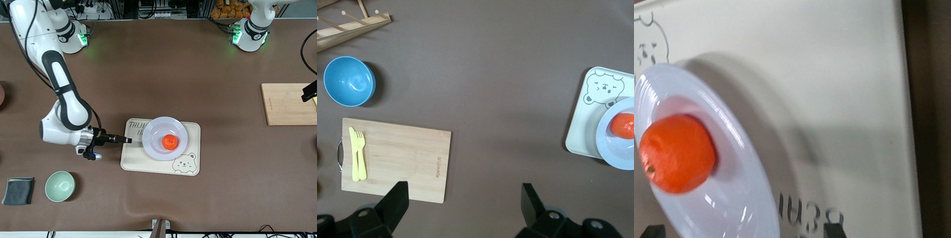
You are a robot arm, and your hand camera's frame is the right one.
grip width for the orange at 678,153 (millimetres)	67
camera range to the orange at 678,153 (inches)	12.7
